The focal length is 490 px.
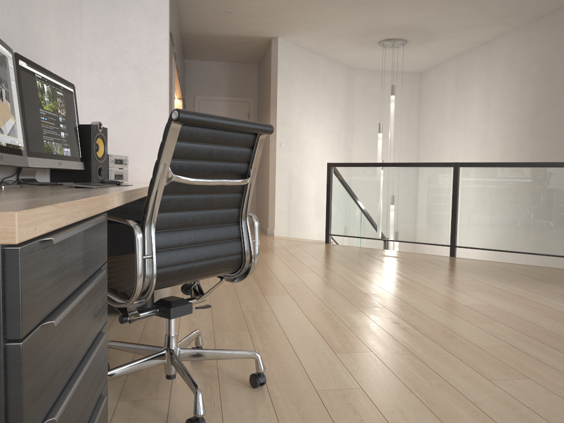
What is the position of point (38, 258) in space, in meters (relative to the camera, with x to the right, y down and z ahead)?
(-0.35, 0.07, 0.71)

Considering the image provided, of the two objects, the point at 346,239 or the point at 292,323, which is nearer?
the point at 292,323

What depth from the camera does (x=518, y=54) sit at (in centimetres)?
602

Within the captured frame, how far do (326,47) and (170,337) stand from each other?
6.10 m

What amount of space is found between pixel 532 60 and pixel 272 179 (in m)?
3.51

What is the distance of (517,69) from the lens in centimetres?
603

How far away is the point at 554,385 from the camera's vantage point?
1937mm

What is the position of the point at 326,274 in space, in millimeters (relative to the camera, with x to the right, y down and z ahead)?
(377, 529, 4101)

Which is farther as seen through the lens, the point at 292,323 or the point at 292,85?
the point at 292,85

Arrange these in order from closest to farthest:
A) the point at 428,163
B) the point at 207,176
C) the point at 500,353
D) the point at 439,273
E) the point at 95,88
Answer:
the point at 207,176
the point at 500,353
the point at 95,88
the point at 439,273
the point at 428,163

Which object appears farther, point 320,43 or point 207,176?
point 320,43

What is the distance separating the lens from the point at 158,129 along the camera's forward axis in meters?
3.55

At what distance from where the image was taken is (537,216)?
4732mm

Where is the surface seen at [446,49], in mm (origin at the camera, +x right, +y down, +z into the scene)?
(2368, -2336, 7034)

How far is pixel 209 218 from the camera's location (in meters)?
1.71

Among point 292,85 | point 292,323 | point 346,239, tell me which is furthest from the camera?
point 292,85

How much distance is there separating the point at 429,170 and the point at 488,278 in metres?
1.61

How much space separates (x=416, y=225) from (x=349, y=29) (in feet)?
8.71

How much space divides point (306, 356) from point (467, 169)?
3.58 meters

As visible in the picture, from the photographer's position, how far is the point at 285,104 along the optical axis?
682cm

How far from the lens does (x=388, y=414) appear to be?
167 cm

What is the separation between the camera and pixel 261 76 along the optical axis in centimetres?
776

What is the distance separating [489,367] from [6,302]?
6.63 feet
